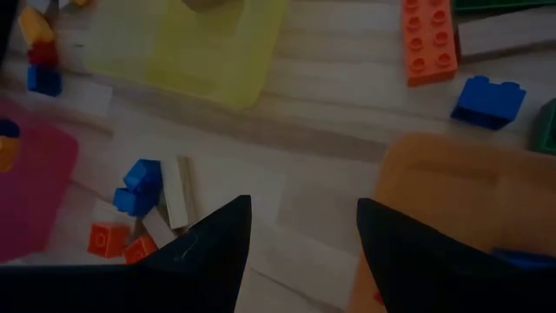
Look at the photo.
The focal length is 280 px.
> For the fingertips to meet the small orange brick at pixel (109, 236), what sideways, vertical and forward/back shift is required? No need to be exact.
19 centimetres to the left, 12 centimetres down, 15 centimetres forward
> how much to move the arm left or right and up or down so it lines up with the small blue block at pixel (489, 101)
No need to be exact.
12 centimetres to the right, 3 centimetres up
> Depth estimate for the orange tray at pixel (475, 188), please. No need to be exact.
20 centimetres
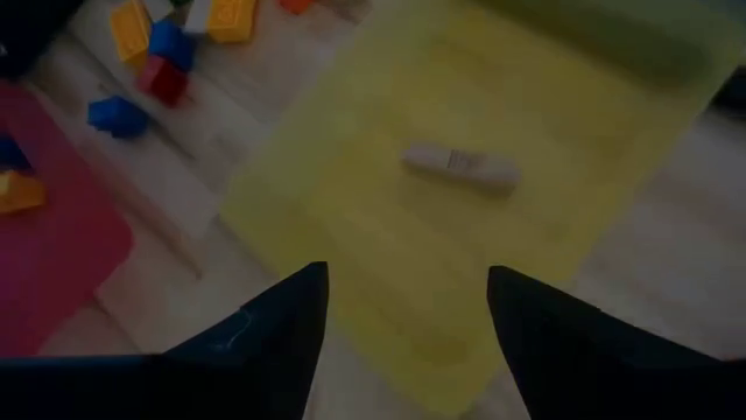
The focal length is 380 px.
> For the fingertips to meet the small red brick at pixel (161, 79), what sideways, vertical and forward/back shift is required? No need to be exact.
20 centimetres to the left, 5 centimetres up, 25 centimetres forward
> how much to move the arm left or right and up or down so it lines up with the yellow tray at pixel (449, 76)
No need to be exact.
4 centimetres to the right, 5 centimetres up
> Depth estimate for the yellow tray, please. No need to be exact.
29 centimetres
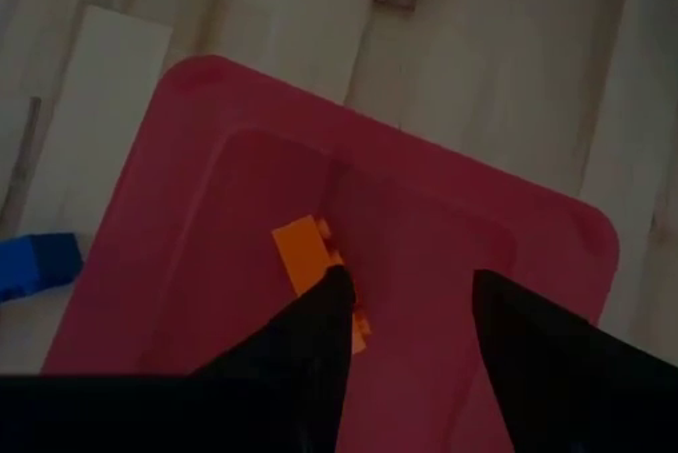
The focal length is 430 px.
> Depth estimate for the blue brick at pixel (24, 265), please. No need to be exact.
18 centimetres
